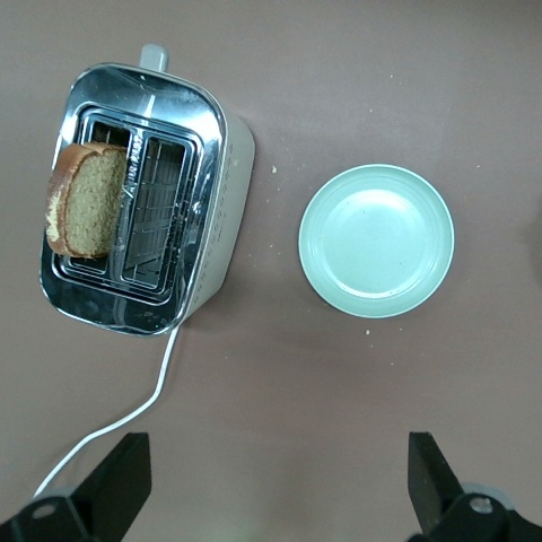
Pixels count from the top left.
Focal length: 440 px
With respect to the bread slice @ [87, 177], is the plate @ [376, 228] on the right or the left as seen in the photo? right
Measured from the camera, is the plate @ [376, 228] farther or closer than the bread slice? farther
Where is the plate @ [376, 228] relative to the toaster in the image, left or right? right
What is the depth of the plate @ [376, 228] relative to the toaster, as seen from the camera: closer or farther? farther
